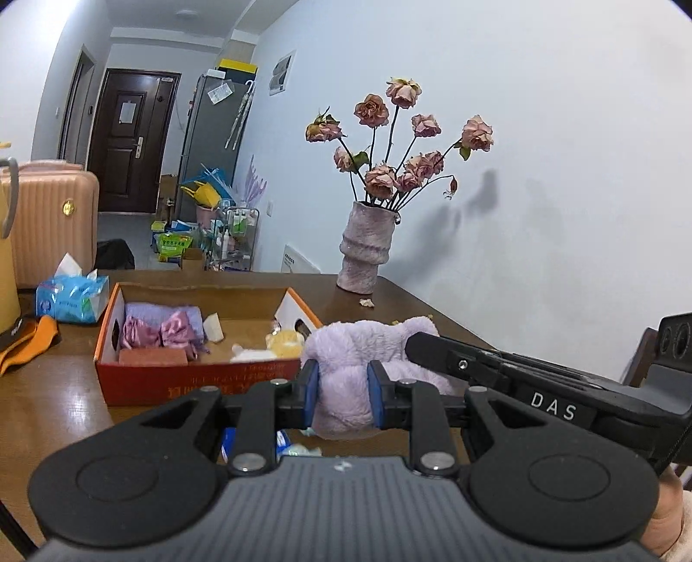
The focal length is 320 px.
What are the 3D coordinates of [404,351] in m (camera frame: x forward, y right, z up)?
(0.184, 0.035, -0.036)

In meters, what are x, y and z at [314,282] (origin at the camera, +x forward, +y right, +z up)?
(0.893, -0.084, 0.016)

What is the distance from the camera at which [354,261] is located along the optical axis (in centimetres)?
86.1

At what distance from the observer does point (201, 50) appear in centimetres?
335.7

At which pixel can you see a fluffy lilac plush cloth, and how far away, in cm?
[359, 346], 16.4 cm

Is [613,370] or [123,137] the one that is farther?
[123,137]

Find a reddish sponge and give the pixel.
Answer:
(152, 356)

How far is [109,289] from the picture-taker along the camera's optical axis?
0.548 m

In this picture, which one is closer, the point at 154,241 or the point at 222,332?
the point at 222,332

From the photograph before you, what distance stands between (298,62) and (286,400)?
2.358 metres

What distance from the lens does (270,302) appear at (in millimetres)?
612

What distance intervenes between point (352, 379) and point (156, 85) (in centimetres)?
506.0

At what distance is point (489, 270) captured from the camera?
30.54 inches

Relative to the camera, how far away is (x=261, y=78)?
2.469 m

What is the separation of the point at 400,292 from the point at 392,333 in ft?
2.695

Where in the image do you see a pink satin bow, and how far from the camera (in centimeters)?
[159, 332], 42.1 centimeters

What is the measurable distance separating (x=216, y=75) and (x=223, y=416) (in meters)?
3.343

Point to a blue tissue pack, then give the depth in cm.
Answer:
[71,298], 40.0 cm

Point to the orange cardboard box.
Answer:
[195, 382]

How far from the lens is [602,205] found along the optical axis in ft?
1.668

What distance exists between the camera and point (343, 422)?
0.459 feet

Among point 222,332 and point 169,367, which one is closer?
point 169,367
